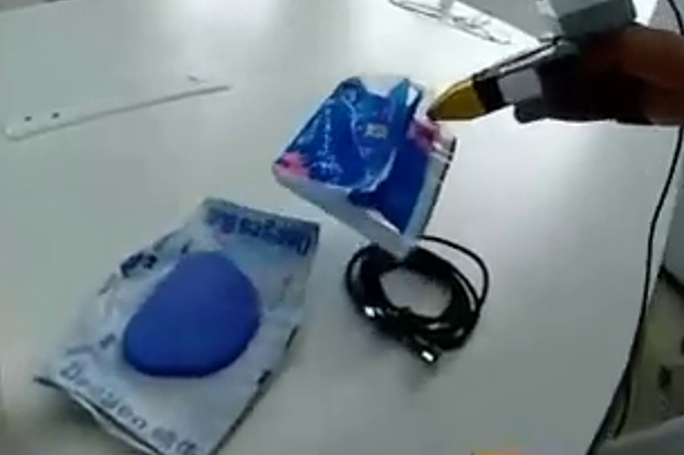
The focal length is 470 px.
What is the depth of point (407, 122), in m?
0.324
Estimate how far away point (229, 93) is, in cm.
58.0
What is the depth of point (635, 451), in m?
0.251
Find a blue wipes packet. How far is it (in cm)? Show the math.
Position in the image: (366, 160)
Edges: (315, 113), (439, 190)
Apparent size = √((439 − 315)² + (190 − 113)²) = 146 px
True size ≈ 10.3 cm
Distance = focal length × true size / apparent size = 470 × 10.3 / 146 = 33.2 cm
